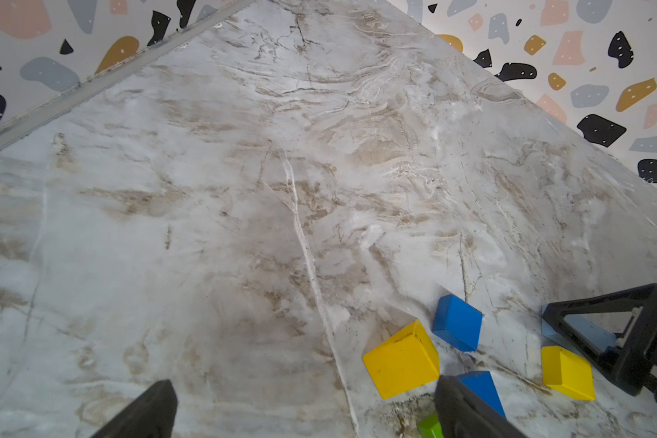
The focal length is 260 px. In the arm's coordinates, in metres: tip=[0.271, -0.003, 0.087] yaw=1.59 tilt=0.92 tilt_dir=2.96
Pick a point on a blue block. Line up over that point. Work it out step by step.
Blue block: at (456, 325)
Where the gripper would land: (272, 389)
Offset right in the image ≈ 0.137 m
Offset up in the image ≈ 0.038 m
Image right, in the arm's axes = (cos(yaw), sin(yaw)) = (cos(1.59), sin(1.59)) = (-0.019, 1.000)
Image up, in the arm's axes = (-sin(yaw), cos(yaw)) = (-1.000, -0.019)
Move = offset right × image right + offset up × image up = 0.137 × (-0.019, 1.000) + 0.038 × (-1.000, -0.019) = (-0.041, 0.136) m
New position = tip + move = (0.271, -0.003) + (-0.041, 0.136) = (0.230, 0.133) m
Length of the move = √((-0.041)² + 0.136²) = 0.142 m
Lined up before moving (within 0.02 m)? 0.142 ≥ 0.02, so no
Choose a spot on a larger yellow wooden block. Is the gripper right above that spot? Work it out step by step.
Larger yellow wooden block: at (402, 365)
Where the gripper would land: (272, 389)
Offset right in the image ≈ 0.083 m
Offset up in the image ≈ 0.012 m
Image right, in the arm's axes = (cos(yaw), sin(yaw)) = (cos(1.59), sin(1.59)) = (-0.019, 1.000)
Image up, in the arm's axes = (-sin(yaw), cos(yaw)) = (-1.000, -0.019)
Move = offset right × image right + offset up × image up = 0.083 × (-0.019, 1.000) + 0.012 × (-1.000, -0.019) = (-0.014, 0.083) m
New position = tip + move = (0.271, -0.003) + (-0.014, 0.083) = (0.257, 0.080) m
Length of the move = √((-0.014)² + 0.083²) = 0.084 m
Lined up (within 0.02 m)? 0.084 ≥ 0.02, so no
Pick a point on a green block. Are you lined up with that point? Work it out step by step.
Green block: at (430, 430)
Where the gripper would land: (272, 389)
Offset right in the image ≈ 0.102 m
Offset up in the image ≈ -0.024 m
Image right, in the arm's axes = (cos(yaw), sin(yaw)) = (cos(1.59), sin(1.59)) = (-0.019, 1.000)
Image up, in the arm's axes = (-sin(yaw), cos(yaw)) = (-1.000, -0.019)
Move = offset right × image right + offset up × image up = 0.102 × (-0.019, 1.000) + (-0.024) × (-1.000, -0.019) = (0.022, 0.102) m
New position = tip + move = (0.271, -0.003) + (0.022, 0.102) = (0.293, 0.099) m
Length of the move = √(0.022² + 0.102²) = 0.104 m
Lined up (within 0.02 m)? 0.104 ≥ 0.02, so no
